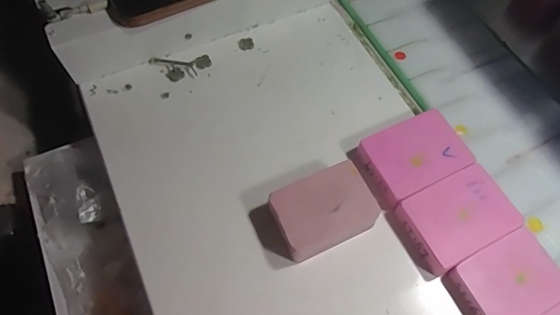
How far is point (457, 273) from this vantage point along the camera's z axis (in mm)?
278

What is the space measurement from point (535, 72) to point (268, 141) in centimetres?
27.3

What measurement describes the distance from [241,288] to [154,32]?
0.744 ft

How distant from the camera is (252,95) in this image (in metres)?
0.376

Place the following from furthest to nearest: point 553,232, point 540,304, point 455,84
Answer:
point 455,84, point 553,232, point 540,304

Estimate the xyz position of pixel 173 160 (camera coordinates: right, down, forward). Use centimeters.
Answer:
(-8.4, 0.2, 34.6)

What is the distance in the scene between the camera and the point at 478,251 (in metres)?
0.279

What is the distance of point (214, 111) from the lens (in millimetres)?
370

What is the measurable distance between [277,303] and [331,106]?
173 mm

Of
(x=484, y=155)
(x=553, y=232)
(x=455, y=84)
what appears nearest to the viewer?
(x=553, y=232)

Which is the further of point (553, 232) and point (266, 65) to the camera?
point (266, 65)

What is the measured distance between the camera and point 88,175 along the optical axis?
38.7cm

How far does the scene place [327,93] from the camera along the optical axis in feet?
1.228

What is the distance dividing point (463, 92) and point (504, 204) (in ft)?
0.387

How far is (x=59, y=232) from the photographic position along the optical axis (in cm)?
36.9

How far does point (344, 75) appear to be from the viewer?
1.262ft

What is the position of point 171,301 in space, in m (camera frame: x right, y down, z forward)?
(-0.072, 0.096, 0.288)

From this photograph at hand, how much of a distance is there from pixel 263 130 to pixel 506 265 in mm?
214

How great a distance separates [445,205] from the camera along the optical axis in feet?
0.968

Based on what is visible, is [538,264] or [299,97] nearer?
[538,264]

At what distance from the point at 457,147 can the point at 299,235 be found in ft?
0.482

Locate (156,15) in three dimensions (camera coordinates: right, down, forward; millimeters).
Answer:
(-99, -116, 355)

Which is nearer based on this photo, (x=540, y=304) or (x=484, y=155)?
(x=540, y=304)
